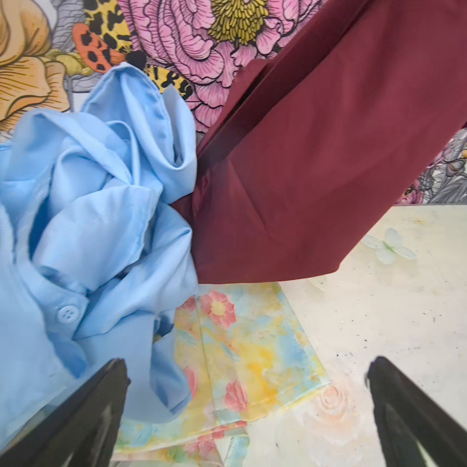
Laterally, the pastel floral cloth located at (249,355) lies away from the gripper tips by 0.3 centimeters right.
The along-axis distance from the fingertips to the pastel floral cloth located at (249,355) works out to 15.5 centimeters.
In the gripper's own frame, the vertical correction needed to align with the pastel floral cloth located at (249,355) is 18.4 centimeters down.
